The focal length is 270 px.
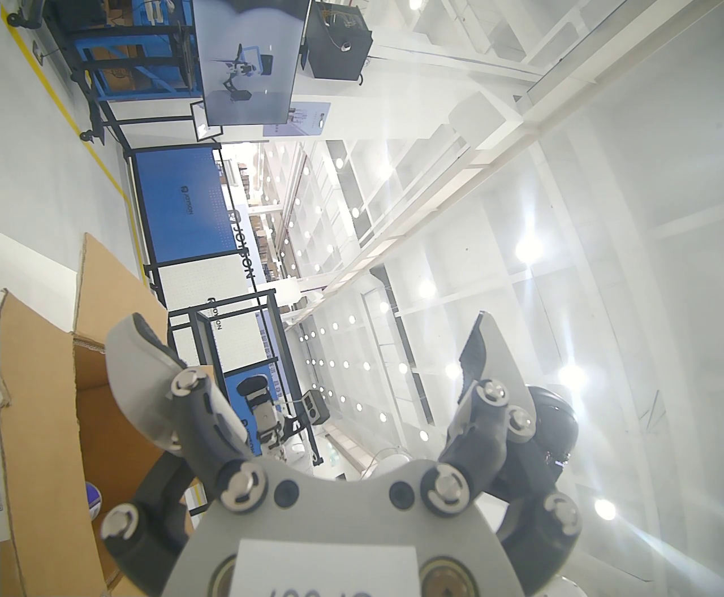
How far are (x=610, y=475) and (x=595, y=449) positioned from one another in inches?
11.44

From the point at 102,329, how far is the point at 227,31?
2.53 m

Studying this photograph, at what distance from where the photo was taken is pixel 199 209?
325.0 cm

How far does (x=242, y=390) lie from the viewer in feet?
1.74

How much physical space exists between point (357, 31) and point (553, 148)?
250.2 centimetres

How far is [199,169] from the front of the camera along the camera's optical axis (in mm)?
3315

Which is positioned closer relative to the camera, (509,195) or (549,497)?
(549,497)

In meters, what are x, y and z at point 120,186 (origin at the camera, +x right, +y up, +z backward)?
(-2.401, 1.245, -2.752)

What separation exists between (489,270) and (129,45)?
15.304 feet

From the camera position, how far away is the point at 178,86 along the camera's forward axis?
235.5 centimetres

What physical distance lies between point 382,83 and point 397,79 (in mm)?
188

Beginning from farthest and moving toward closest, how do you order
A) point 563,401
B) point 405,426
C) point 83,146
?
point 405,426, point 83,146, point 563,401

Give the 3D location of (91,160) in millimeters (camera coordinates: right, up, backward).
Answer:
(-2173, 1221, -2152)

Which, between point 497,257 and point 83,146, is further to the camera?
point 497,257

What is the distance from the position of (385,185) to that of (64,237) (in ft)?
14.54

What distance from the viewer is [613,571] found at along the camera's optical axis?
104.86 inches

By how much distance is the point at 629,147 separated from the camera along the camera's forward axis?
7.553 ft

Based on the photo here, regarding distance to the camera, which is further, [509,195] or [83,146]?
[509,195]

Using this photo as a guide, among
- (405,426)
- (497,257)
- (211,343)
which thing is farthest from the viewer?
(405,426)

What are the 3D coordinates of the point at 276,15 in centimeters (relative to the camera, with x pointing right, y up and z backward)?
(-50.1, 207.0, -180.2)

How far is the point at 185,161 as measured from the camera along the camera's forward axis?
3271 mm

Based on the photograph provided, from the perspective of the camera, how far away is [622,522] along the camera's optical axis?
103.87 inches

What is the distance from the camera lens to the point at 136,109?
2747 millimetres
